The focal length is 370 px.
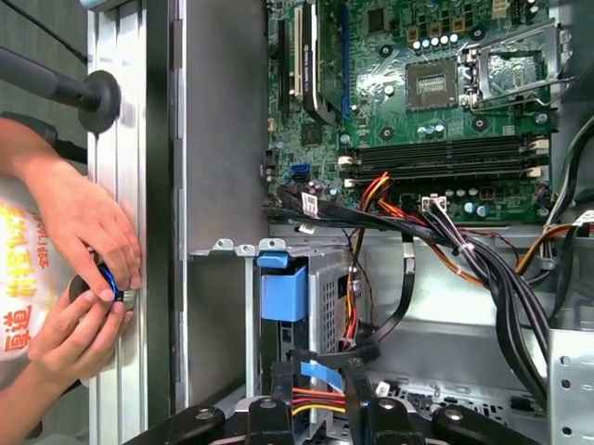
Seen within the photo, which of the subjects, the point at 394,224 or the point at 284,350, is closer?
the point at 284,350

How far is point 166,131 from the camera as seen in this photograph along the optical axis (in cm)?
22.7

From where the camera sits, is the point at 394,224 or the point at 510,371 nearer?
the point at 394,224

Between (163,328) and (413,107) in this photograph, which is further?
(413,107)

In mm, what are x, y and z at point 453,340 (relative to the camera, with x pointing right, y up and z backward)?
(139, -100, -321)

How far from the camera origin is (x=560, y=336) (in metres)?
0.16

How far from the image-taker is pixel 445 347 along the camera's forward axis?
323mm

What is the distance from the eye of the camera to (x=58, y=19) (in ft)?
5.60

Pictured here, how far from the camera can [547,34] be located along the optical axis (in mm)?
260

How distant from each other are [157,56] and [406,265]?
8.77 inches

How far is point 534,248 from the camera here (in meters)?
0.26

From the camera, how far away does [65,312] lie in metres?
0.41

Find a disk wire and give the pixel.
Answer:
(317,402)

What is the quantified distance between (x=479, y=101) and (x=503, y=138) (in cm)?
3.5

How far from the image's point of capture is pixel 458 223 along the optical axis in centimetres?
30.2

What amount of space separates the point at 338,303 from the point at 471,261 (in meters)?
0.09

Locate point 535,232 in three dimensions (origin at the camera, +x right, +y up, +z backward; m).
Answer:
(0.190, -0.005, -0.287)

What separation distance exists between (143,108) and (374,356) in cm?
41.8
